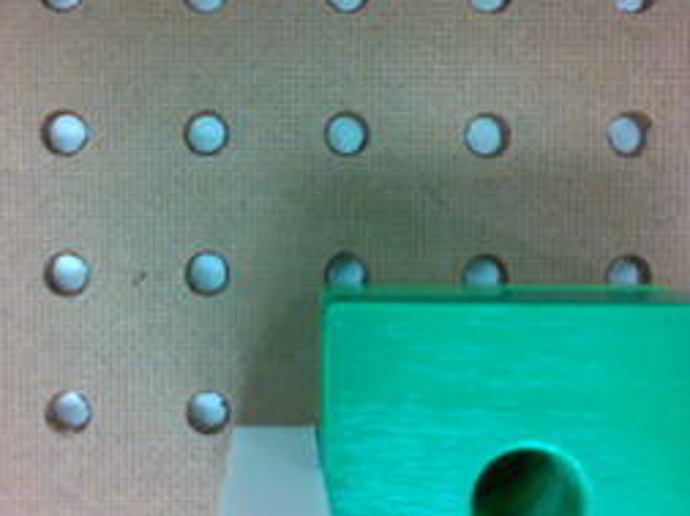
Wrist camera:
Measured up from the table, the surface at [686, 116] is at 0.0 centimetres.
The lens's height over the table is 15.1 centimetres.
